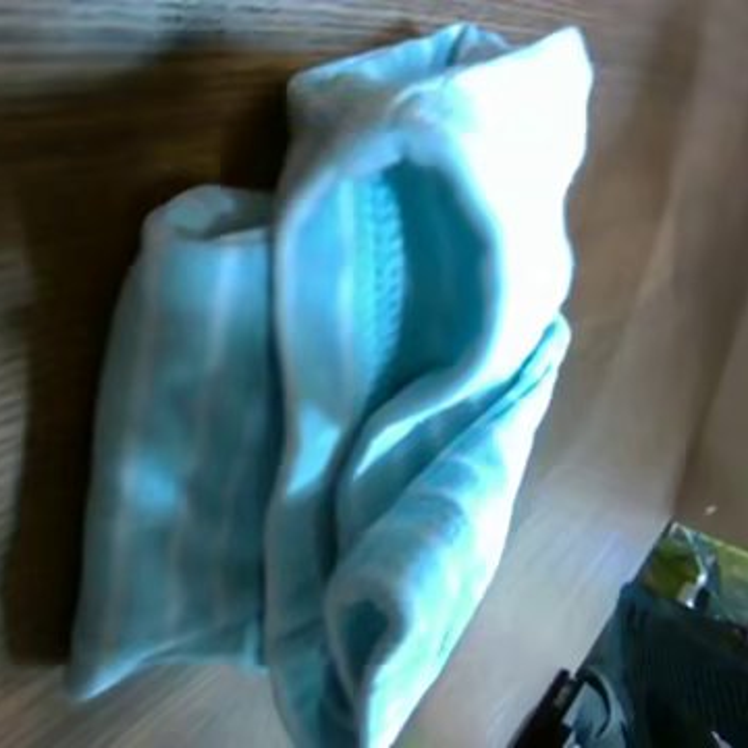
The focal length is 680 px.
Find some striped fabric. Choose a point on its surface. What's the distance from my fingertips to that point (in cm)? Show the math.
Where the fingertips would meet: at (281, 614), depth ≈ 9.5 cm
Striped fabric: at (339, 333), depth ≈ 9.5 cm
Ahead = object depth - fingertip depth = 9.5 - 9.5 = 0.0 cm
Right of the fingertips ≈ 0.8 cm
Down from the fingertips ≈ -4.0 cm
Distance = √(ahead² + right² + down²) = √(0.0² + 0.8² + (-4.0)²) = 4.1 cm
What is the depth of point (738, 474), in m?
0.712
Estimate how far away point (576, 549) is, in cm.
41.9
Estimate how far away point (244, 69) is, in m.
0.108
